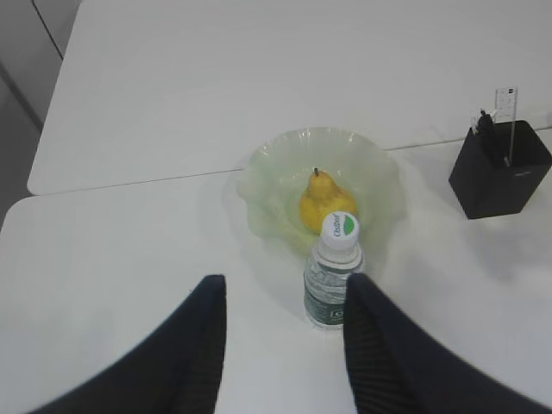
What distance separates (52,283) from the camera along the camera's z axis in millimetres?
542

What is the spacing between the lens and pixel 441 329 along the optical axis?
1.575 feet

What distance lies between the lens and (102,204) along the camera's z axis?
61.9cm

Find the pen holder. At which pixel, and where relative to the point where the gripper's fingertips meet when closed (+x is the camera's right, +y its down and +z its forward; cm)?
(500, 177), offset (26.2, -5.0, 38.4)

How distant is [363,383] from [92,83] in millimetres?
835

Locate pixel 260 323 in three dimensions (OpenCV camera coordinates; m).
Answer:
(-0.019, 0.152, 0.494)

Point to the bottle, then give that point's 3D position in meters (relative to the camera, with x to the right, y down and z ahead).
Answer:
(335, 258), at (0.052, 0.058, 0.377)

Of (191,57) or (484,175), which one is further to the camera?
(191,57)

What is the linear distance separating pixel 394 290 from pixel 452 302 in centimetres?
6.6

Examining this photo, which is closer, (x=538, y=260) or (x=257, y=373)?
(x=257, y=373)

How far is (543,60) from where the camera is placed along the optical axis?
775 millimetres

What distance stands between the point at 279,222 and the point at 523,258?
309 mm

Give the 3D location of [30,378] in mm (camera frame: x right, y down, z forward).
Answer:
(-270, 203, 470)

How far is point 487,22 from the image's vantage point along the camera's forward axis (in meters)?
0.861

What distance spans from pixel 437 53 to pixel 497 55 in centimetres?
10.6

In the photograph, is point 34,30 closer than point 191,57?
No

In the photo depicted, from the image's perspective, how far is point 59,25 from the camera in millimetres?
1047

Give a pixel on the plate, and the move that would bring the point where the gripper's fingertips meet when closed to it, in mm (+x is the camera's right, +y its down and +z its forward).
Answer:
(263, 185), offset (-21, -42, 471)

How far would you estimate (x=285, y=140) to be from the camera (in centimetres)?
61.8

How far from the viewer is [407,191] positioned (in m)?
0.605
